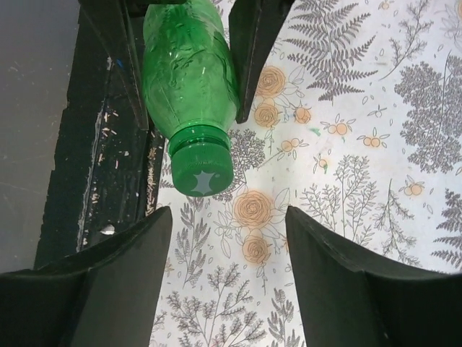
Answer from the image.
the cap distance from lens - 12.6cm
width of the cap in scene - 2.8cm
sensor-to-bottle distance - 14.6cm
